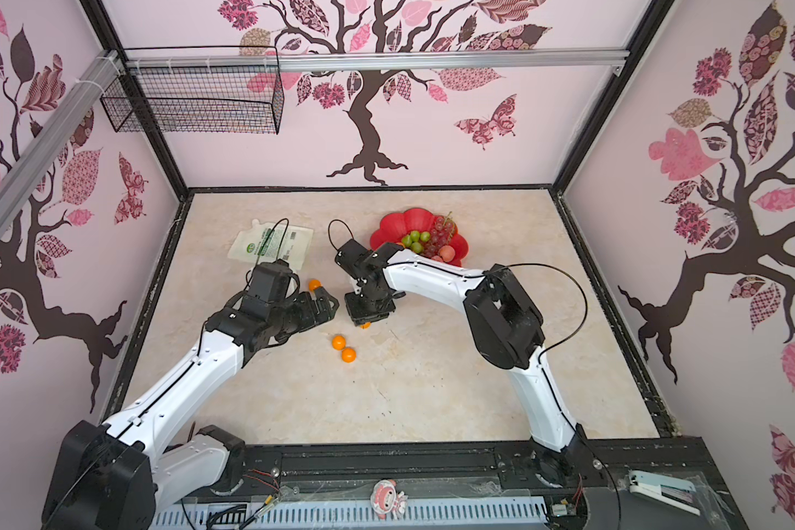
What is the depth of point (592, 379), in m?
0.877
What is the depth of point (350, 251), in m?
0.801
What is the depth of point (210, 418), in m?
0.822
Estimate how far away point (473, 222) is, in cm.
114.6
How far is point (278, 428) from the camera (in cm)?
81.2
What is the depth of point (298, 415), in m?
0.825
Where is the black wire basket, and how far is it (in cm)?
(183, 100), 122.1 cm
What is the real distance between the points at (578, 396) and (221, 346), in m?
0.760
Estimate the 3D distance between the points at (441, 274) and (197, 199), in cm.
88.1
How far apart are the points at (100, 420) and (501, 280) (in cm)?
88.6
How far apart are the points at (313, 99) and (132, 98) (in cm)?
44.3
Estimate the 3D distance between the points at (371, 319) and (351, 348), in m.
0.094
